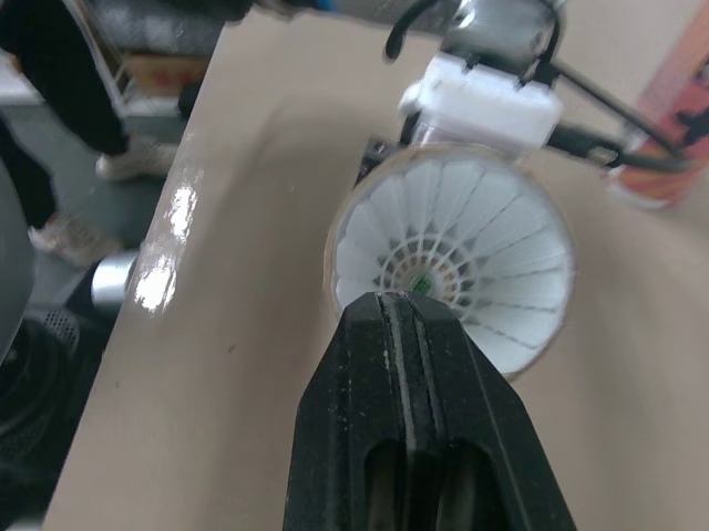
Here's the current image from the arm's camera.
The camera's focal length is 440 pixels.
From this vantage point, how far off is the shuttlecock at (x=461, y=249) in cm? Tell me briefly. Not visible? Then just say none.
The shuttlecock at (x=461, y=249) lies at roughly 15.1 centimetres from the camera.

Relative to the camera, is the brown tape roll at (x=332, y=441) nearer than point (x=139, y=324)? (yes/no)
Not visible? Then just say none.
none

